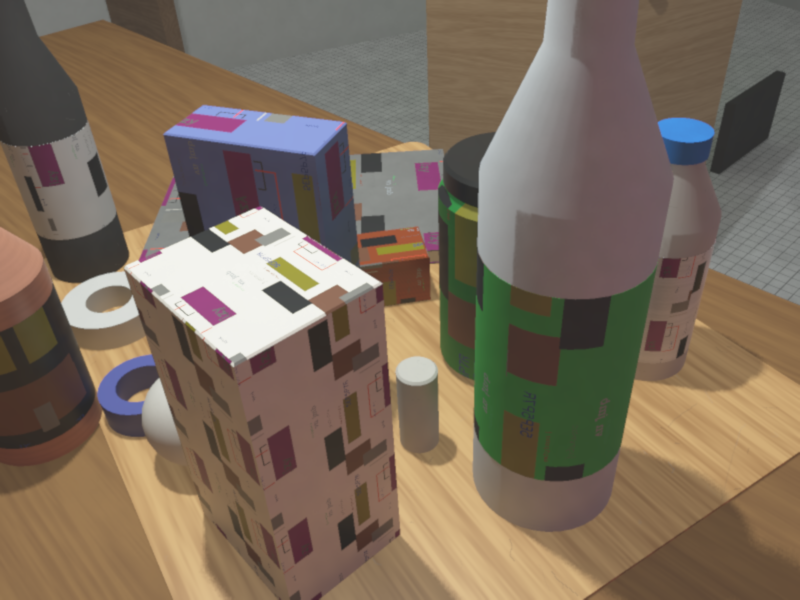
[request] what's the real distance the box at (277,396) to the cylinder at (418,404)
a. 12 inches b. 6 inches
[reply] b
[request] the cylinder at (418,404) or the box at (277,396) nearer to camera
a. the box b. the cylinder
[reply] a
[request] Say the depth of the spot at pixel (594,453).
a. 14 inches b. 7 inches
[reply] a
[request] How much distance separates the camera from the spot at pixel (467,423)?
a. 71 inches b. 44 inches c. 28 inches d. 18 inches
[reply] d
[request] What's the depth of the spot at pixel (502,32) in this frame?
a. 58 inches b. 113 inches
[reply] a
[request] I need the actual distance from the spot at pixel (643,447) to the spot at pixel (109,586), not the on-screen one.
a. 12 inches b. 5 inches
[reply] a
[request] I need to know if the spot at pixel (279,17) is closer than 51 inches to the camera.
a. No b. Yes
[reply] a
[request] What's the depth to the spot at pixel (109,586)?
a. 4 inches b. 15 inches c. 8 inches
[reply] b
